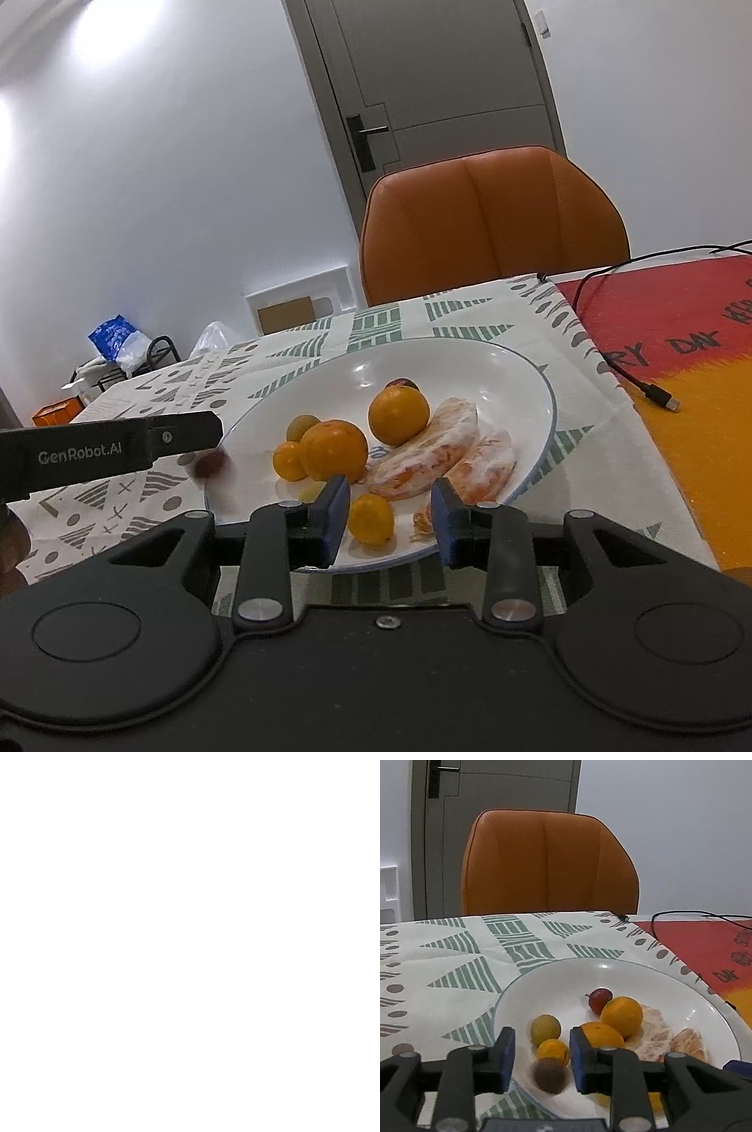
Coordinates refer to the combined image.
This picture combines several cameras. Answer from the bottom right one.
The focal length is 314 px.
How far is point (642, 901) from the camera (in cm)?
123.6
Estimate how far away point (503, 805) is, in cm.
147.4
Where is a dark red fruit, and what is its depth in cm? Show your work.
Position in the image: (600, 1000)
Edge pixels: (591, 1009), (606, 989)
Size in pixels = √((606 - 591)² + (1009 - 989)²) = 25 px
Actual size ≈ 2.4 cm
Depth = focal length · actual size / size in pixels = 314 · 2.4 / 25 = 30.1 cm
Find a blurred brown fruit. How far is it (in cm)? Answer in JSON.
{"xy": [551, 1076], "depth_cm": 21.2}
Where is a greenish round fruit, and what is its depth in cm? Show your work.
Position in the image: (545, 1030)
Edge pixels: (529, 1034), (559, 1022)
Size in pixels = √((559 - 529)² + (1034 - 1022)²) = 32 px
Actual size ≈ 2.6 cm
Depth = focal length · actual size / size in pixels = 314 · 2.6 / 32 = 25.5 cm
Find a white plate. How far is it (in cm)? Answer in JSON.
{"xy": [706, 1003], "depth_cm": 27.2}
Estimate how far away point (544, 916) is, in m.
0.502
